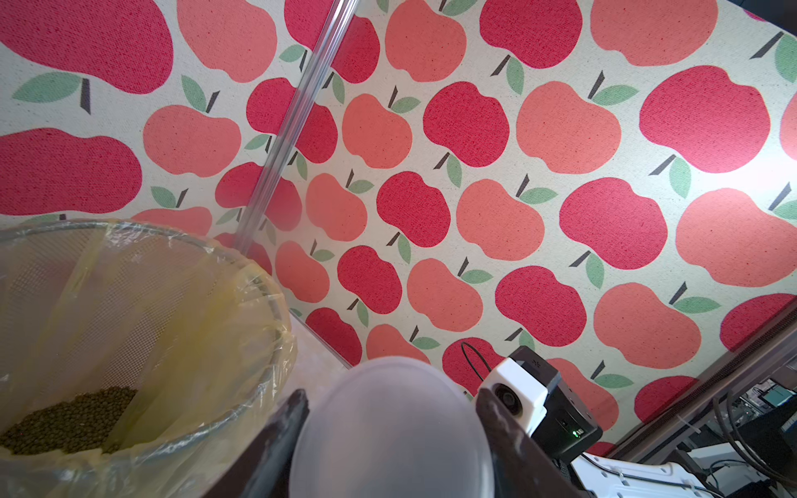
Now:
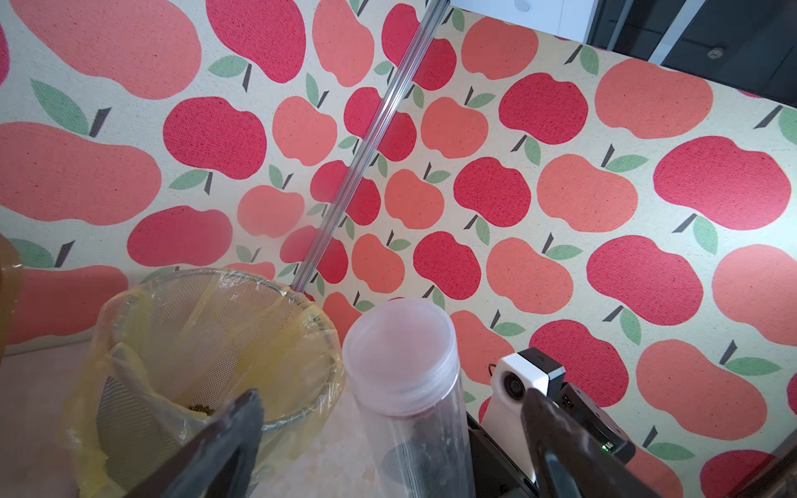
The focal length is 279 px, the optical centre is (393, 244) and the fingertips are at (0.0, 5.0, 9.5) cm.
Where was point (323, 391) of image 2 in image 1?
[265, 377]
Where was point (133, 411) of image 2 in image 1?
out of view
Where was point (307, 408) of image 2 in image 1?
[240, 406]
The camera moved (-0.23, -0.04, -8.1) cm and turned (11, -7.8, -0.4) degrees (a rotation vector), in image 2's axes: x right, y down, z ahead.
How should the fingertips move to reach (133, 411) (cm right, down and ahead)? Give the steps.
Same point in image 1: out of view, so can't triangulate
Depth by eye ≈ 22.2 cm
Right of the camera ≈ -20.7 cm
Down from the camera ≈ 12.5 cm
Offset = (right, down, depth) − fingertips = (-20.7, 12.5, 22.2) − (0.0, 5.0, 9.5) = (-20.7, 7.5, 12.7) cm
Between the fingers? no
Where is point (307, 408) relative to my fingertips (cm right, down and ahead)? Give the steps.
Same point in image 1: (240, 406)
Lens distortion: small
Without the rotation = (240, 406) rotated by (-11, 7.8, 0.4) degrees = (268, 472)
Parallax in y = 472 − 408 = 64 px
Pixels from centre = 472 − 244 = 228 px
Depth = (focal length × move down − pixels from centre × move ahead) ÷ parallax = (279 × (-0.04) − 228 × (-8.1)) ÷ 64 = (-11.16 − (-1846.8)) ÷ 64 = 1835.64 ÷ 64 = 28.7 cm
Right of the camera ≈ -8.9 cm
Down from the camera ≈ 15.8 cm
Offset = (right, down, depth) − fingertips = (-8.9, 15.8, 28.7) − (0.0, 5.0, 9.5) = (-8.9, 10.8, 19.2) cm
Between the fingers? no
